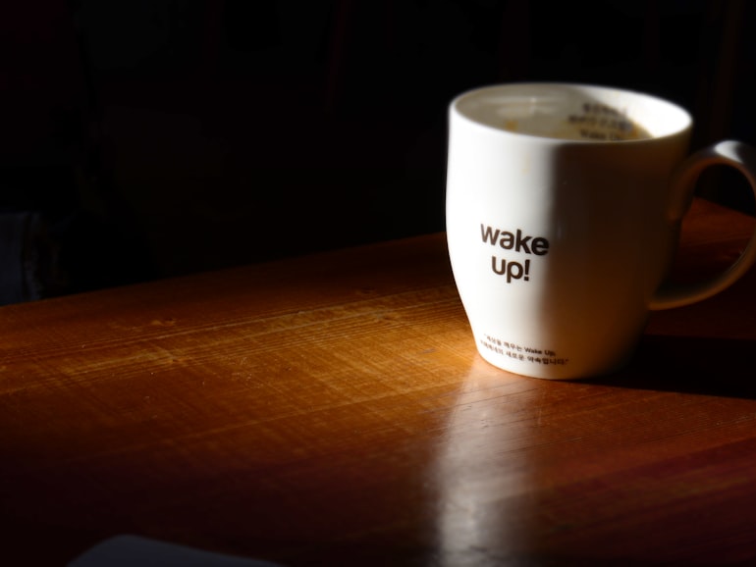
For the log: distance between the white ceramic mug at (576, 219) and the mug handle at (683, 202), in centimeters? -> That's roughly 4.9 cm.
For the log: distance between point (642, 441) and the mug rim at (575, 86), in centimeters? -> That's roughly 15.5 cm.
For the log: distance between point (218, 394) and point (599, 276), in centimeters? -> That's roughly 14.6 cm.
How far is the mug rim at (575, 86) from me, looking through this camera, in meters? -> Around 0.662 m.
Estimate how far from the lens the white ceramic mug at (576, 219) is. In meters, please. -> It's about 0.592 m away.
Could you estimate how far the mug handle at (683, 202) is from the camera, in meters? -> Roughly 0.617 m from the viewpoint.
